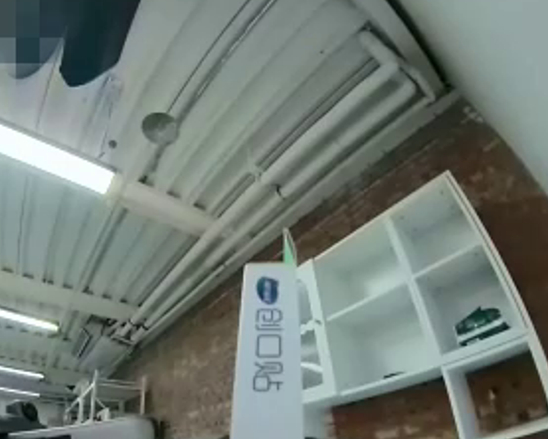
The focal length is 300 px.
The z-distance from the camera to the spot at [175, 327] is 11 ft.
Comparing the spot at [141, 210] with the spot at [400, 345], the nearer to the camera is the spot at [400, 345].
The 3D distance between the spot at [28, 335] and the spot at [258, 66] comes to 17 ft.
